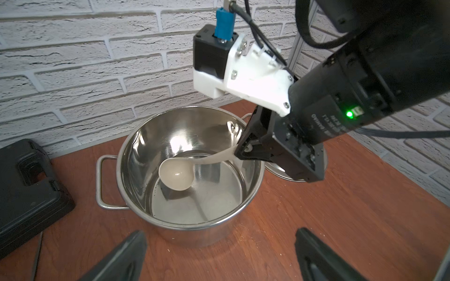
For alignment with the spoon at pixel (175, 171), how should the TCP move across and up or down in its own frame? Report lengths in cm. left: 10.5 cm / down: 12.6 cm
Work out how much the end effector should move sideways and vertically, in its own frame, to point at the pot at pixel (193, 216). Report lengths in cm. left: 6.8 cm / down: 22.2 cm
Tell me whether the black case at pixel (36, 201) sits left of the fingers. yes
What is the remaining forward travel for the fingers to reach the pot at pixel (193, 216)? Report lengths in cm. 20.0 cm
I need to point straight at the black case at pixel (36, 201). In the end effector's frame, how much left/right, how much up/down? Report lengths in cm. left: 37.3 cm / down: 15.0 cm
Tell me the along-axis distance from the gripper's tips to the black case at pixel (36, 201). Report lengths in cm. 17.2 cm
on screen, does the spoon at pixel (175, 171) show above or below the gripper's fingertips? above
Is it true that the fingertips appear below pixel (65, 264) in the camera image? no
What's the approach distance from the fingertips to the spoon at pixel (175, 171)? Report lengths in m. 0.234 m
